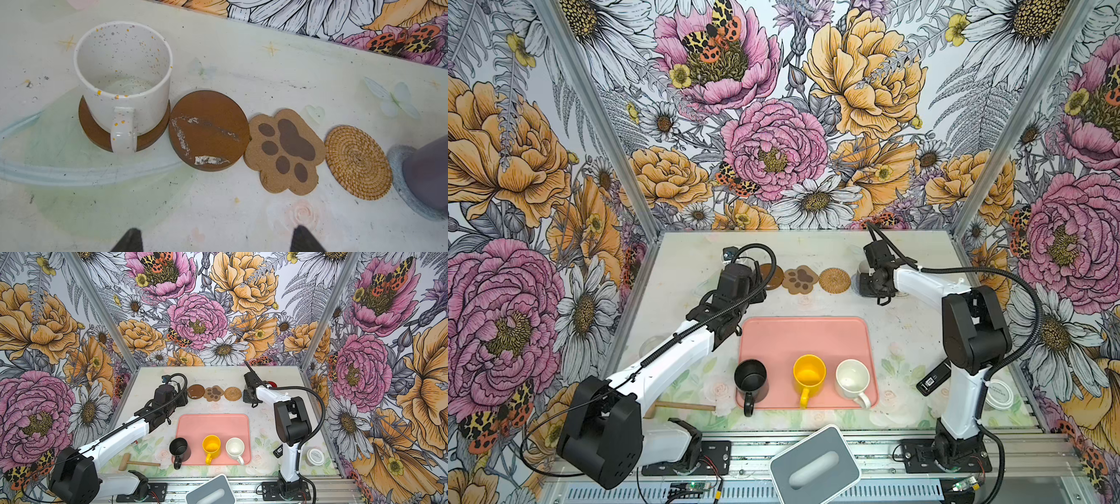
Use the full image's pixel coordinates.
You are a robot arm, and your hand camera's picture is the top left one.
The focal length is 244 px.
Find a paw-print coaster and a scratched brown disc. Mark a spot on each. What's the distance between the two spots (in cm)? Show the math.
Paw-print coaster: at (285, 150), depth ≈ 34.0 cm
Scratched brown disc: at (208, 130), depth ≈ 32.0 cm
Gap in the image plane ≈ 10.9 cm
Depth gap = 34.0 − 32.0 = 2.0 cm
Distance = √(gap in the image plane² + depth gap²) = √(10.9² + 2.0²) = 11.1 cm
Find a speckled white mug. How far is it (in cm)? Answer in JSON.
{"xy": [123, 75], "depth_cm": 30.8}
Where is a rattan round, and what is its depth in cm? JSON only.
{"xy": [358, 161], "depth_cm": 36.1}
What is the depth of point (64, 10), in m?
0.38
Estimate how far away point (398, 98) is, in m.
0.47
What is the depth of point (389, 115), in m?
0.44
